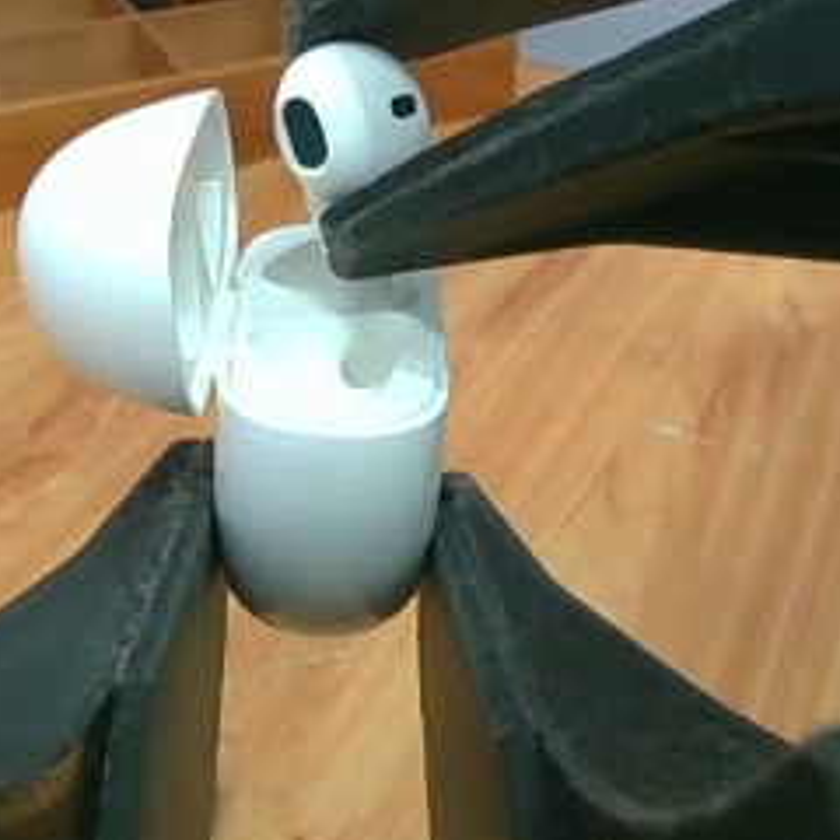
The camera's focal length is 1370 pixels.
How far off is the earbud at (351, 103) from whoever took this picture (cm)? A rough figure will do. 12 centimetres
